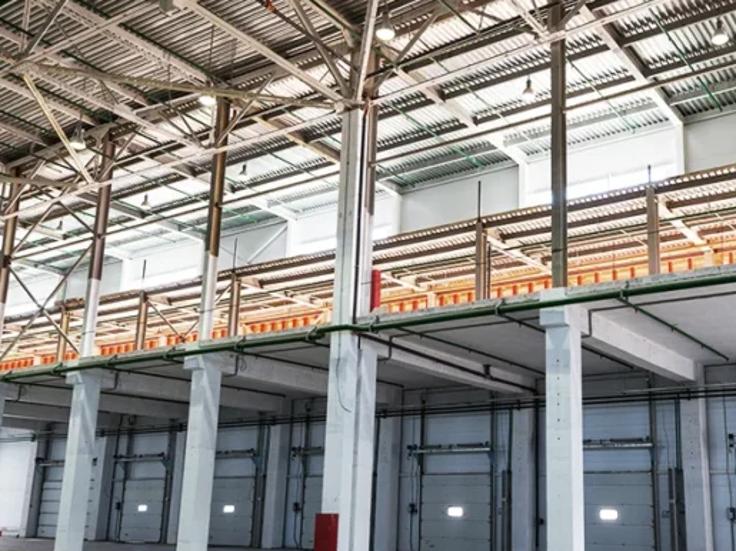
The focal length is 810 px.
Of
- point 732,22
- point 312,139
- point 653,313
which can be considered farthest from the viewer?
point 312,139

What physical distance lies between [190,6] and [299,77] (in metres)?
3.82

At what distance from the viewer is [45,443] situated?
136ft

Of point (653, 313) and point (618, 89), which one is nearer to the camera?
point (653, 313)

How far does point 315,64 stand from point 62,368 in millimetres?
11987

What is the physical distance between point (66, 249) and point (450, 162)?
20396 millimetres

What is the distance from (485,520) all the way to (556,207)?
12.8m

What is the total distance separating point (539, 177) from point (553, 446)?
13569 mm

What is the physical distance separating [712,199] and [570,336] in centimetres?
740

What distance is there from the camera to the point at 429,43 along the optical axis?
2177cm

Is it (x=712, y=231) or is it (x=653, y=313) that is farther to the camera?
(x=712, y=231)

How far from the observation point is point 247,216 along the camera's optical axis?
34488 mm

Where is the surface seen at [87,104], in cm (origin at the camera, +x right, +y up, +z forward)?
(-849, 524, 2613)

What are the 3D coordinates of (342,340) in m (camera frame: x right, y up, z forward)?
(-0.55, -1.53, 19.19)

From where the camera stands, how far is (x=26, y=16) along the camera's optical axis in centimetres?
2051

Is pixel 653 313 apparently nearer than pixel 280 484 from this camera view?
Yes

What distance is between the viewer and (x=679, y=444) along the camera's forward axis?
72.8 feet

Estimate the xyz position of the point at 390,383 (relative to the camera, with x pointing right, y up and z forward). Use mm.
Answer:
(848, -3707, 27919)

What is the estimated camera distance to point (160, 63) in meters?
23.9

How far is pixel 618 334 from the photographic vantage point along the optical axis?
17562 mm

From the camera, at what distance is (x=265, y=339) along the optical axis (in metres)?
21.0

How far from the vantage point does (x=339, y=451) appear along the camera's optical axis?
18.6 m

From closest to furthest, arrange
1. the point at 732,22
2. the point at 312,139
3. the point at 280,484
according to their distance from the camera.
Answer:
the point at 732,22, the point at 312,139, the point at 280,484
